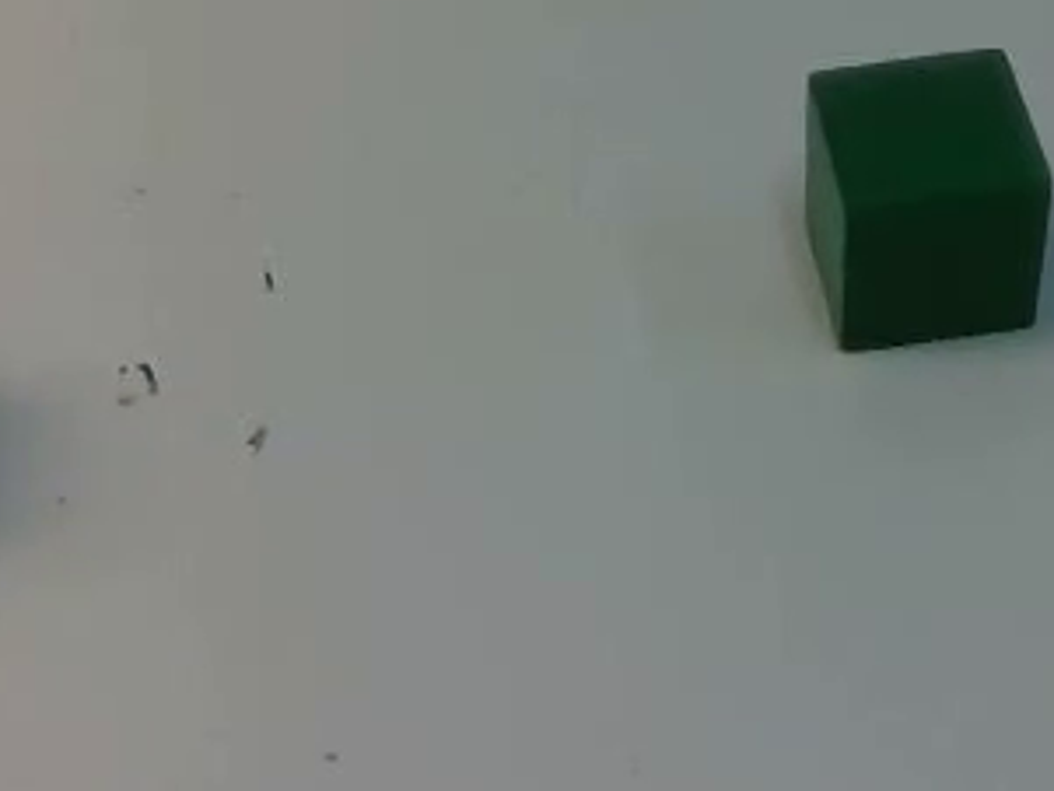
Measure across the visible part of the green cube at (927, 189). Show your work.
Physical size ≈ 6.7 cm
Edge pixels: (910, 62), (947, 336)
Size in the image = √((947 - 910)² + (336 - 62)²) = 276 px
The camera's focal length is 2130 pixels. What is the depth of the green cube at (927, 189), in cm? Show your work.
Distance = focal length × physical size / size in the image = 2130 × 6.7 / 276 = 51.7 cm
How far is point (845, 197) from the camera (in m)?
0.490
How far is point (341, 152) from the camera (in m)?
0.585
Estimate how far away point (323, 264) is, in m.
0.557
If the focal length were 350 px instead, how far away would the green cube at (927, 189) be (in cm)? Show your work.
Distance = focal length × physical size / size in the image = 350 × 6.7 / 276 = 8.5 cm
